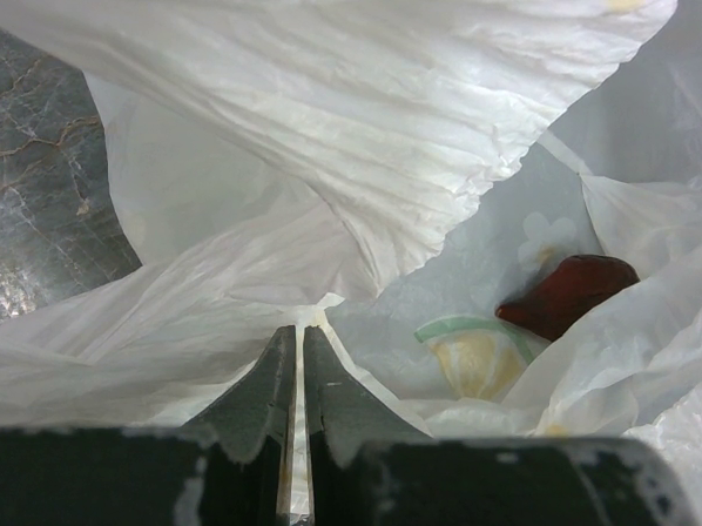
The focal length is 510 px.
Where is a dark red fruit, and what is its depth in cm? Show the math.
Position in the image: (589, 277)
Endpoints: (522, 327), (616, 259)
Span in the image = sqrt((616 - 522)^2 + (327 - 259)^2) = 116 px
Actual span ≈ 5.6 cm
Depth = focal length * actual span / span in the image = 510 * 5.6 / 116 = 24.6 cm
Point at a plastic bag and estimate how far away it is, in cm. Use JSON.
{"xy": [390, 95], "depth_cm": 9.9}
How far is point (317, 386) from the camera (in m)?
0.098
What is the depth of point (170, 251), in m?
0.198
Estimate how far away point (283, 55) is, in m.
0.096
